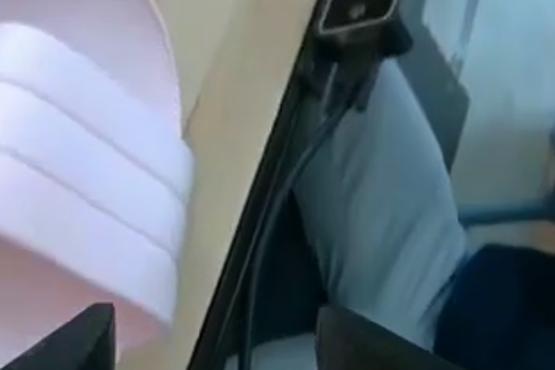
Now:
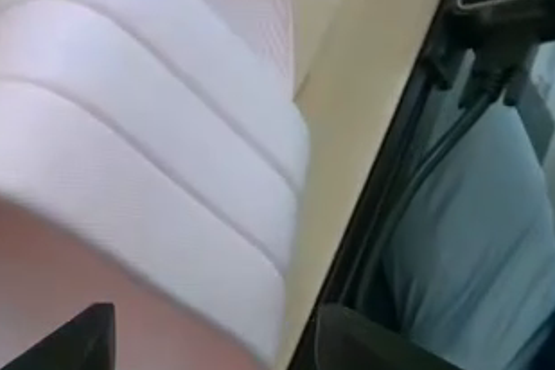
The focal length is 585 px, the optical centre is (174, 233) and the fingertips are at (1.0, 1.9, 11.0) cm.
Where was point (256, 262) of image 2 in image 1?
[157, 257]
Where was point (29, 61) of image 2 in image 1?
out of view
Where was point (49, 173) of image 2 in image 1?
[4, 208]
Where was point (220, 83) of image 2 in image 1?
[117, 126]
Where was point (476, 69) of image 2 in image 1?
[337, 80]
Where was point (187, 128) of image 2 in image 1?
[95, 162]
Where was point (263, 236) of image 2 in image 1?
[161, 238]
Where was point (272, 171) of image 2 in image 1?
[166, 191]
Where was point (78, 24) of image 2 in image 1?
[9, 99]
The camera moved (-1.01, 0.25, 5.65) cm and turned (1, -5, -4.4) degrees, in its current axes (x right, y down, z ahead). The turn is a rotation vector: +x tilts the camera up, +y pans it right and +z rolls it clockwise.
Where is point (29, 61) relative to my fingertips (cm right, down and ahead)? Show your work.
In image 1: out of view, so can't triangulate
Depth ≈ 11.2 cm
Right of the camera = (x − centre x) × depth ÷ focal length = (29 − 174) × 11.2 ÷ 585 = -2.8 cm
Down from the camera = (y − centre y) × depth ÷ focal length = (61 − 233) × 11.2 ÷ 585 = -3.3 cm
Offset = (right, down, depth) − fingertips = (-2.8, -3.3, 11.2) − (1.0, 1.9, 11.0) = (-3.8, -5.2, 0.2) cm
Would closing now pinch that exact spot? no
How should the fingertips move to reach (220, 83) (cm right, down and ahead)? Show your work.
In image 1: (117, 126)
Lens distortion: small
Corrected for the turn = (117, 126) rotated by (-1, 5, 4.4) degrees = (176, 135)
Shift in y = 135 − 83 = 52 px
Pixels from centre = 135 − 233 = -98 px
Depth = (focal length × move down − pixels from centre × move ahead) ÷ shift = (585 × 0.25 − (-98) × 5.65) ÷ 52 = (146.25 − (-553.7)) ÷ 52 = 699.95 ÷ 52 = 13.5 cm
Right of the camera = (x − centre x) × depth ÷ focal length = (220 − 174) × 13.5 ÷ 585 = 1.1 cm
Down from the camera = (y − centre y) × depth ÷ focal length = (83 − 233) × 13.5 ÷ 585 = -3.5 cm
Offset = (right, down, depth) − fingertips = (1.1, -3.5, 13.5) − (1.0, 1.9, 11.0) = (0.1, -5.4, 2.5) cm
Would closing now pinch that exact spot? no
